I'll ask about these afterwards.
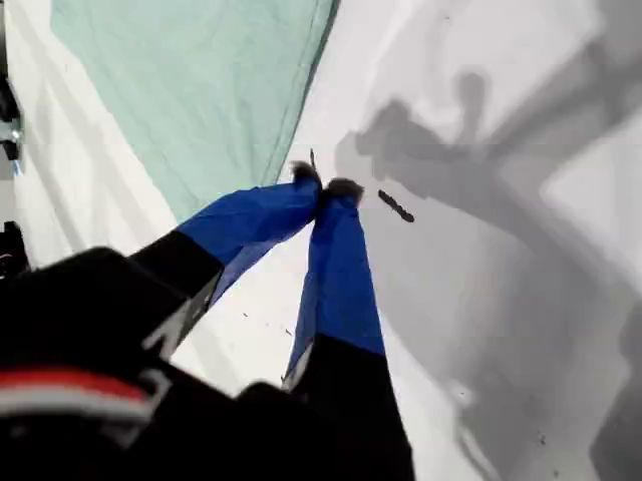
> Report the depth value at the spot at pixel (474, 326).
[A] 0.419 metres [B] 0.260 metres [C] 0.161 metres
C
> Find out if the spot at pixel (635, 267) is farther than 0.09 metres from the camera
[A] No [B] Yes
B
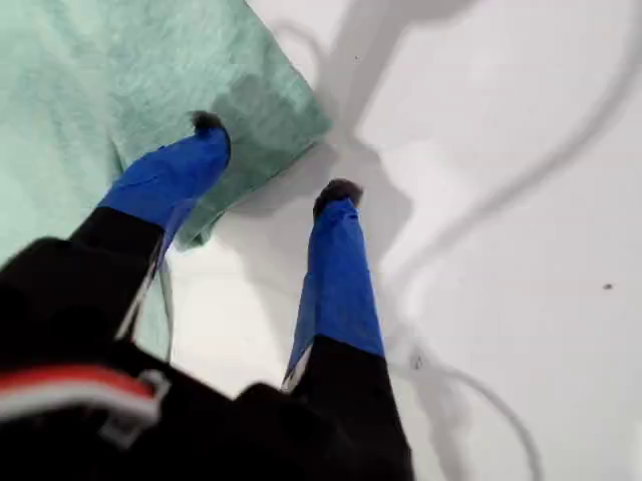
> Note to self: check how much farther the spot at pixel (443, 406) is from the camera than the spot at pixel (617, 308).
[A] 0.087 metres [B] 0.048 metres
B
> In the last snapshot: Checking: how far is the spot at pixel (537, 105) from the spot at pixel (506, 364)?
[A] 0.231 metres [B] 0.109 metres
B
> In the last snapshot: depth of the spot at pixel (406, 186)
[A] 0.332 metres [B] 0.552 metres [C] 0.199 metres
C
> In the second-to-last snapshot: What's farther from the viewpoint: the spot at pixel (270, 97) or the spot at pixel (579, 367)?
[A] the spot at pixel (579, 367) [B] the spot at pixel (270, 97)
B
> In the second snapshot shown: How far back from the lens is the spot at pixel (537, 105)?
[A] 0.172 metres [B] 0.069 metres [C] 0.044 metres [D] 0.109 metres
A
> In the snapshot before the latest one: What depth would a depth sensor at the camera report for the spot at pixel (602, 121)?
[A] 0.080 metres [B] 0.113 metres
B
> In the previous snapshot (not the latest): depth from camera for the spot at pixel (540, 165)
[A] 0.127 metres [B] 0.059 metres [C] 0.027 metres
A
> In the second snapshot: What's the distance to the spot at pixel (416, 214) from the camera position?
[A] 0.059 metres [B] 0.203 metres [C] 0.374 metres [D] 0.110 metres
B
